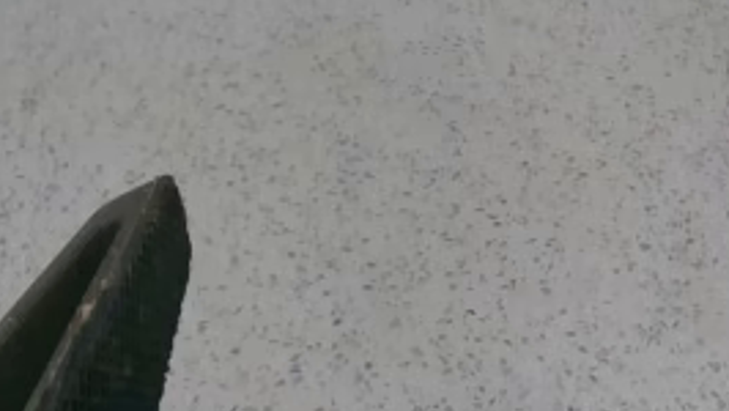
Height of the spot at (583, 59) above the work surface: 0.000m
